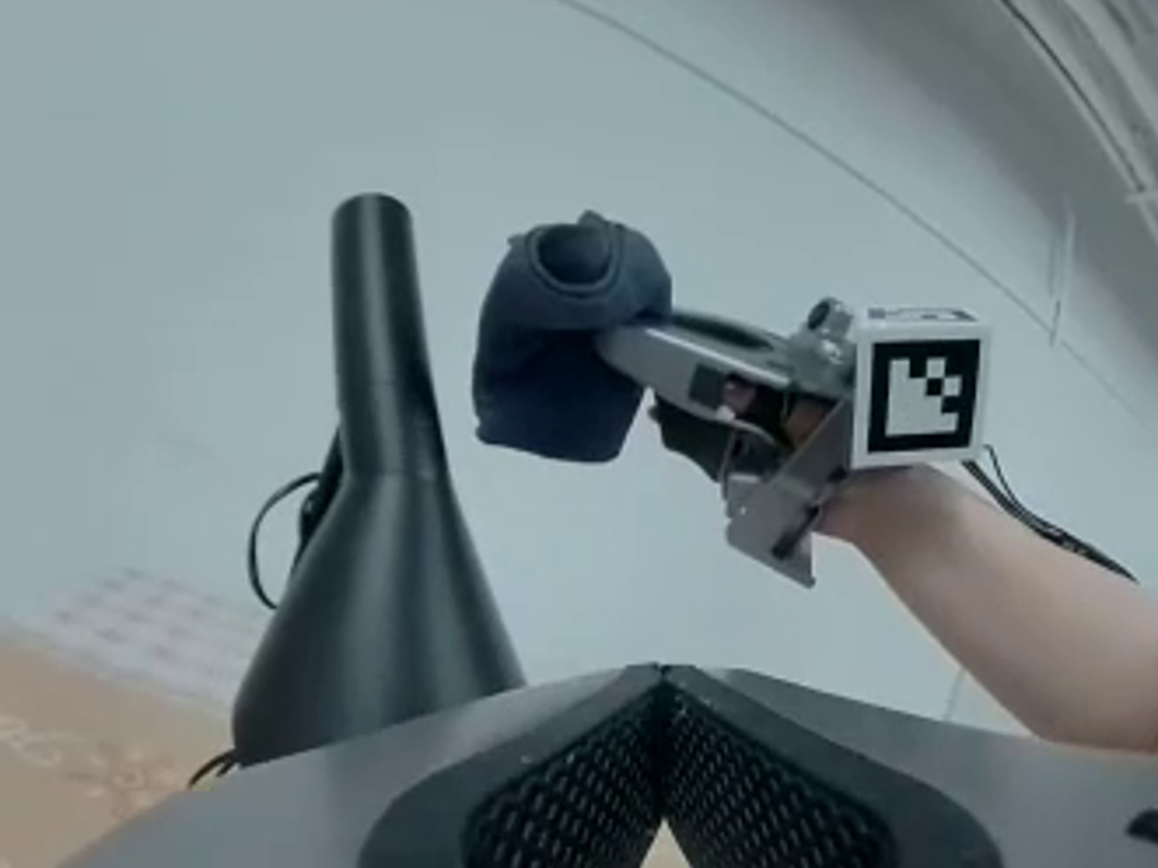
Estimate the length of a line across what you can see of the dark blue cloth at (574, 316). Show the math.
Actual span ≈ 13.0 cm
Edges: (529, 449), (607, 221)
Apparent span = √((607 − 529)² + (449 − 221)²) = 241 px
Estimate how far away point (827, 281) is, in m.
1.356
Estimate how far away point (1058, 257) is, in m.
1.930
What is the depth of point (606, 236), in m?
0.249
